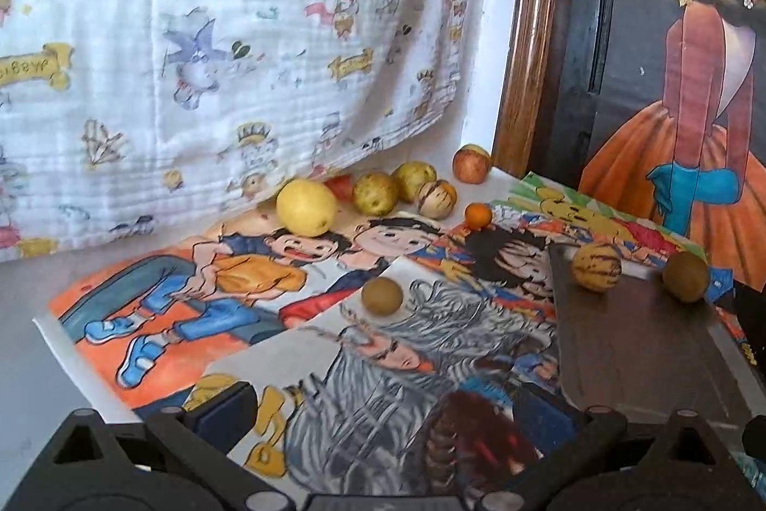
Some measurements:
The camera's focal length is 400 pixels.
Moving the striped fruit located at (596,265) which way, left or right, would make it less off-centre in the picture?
left
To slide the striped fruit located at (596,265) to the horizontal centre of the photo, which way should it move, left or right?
left
